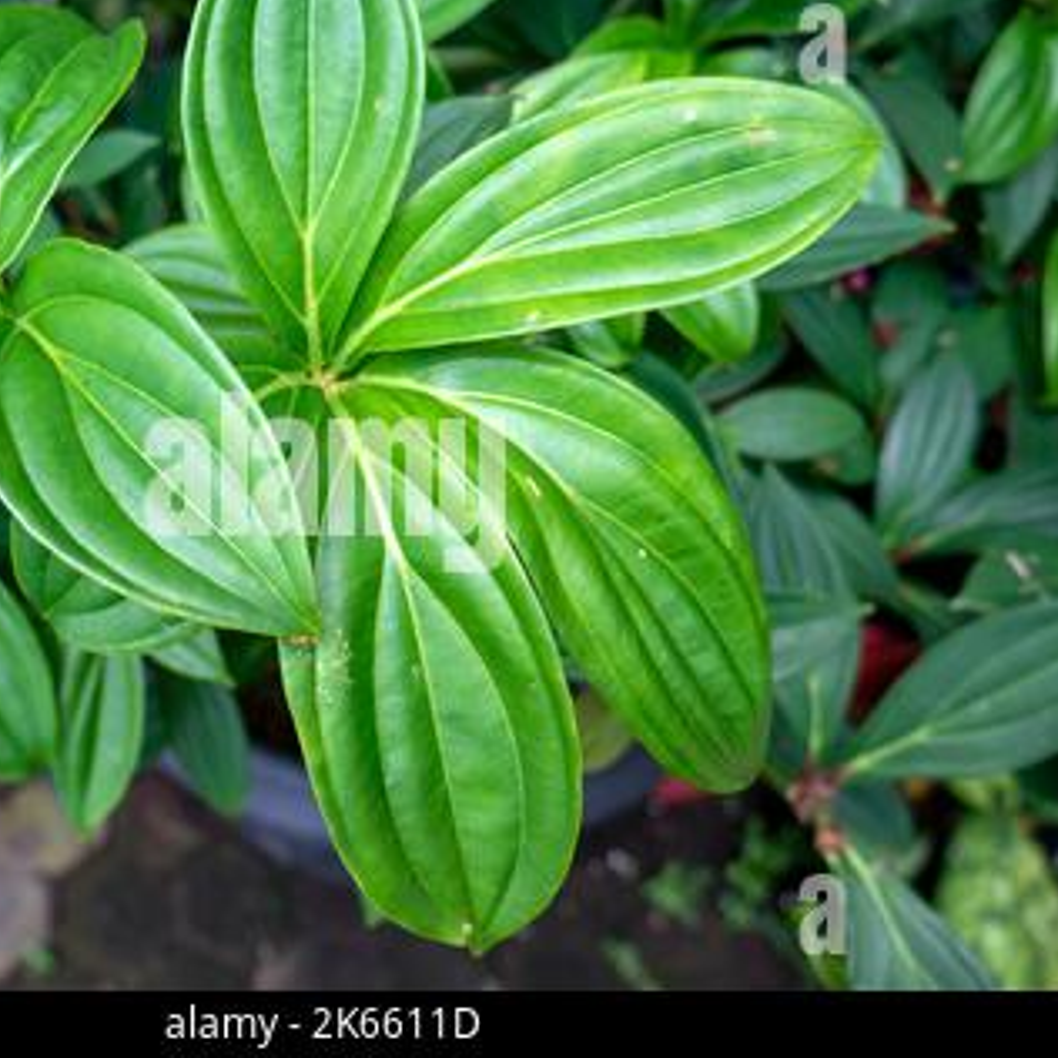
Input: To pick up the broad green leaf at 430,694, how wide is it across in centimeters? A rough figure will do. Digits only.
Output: 7
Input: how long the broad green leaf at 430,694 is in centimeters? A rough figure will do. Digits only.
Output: 14
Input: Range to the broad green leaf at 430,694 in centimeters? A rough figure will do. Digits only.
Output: 53
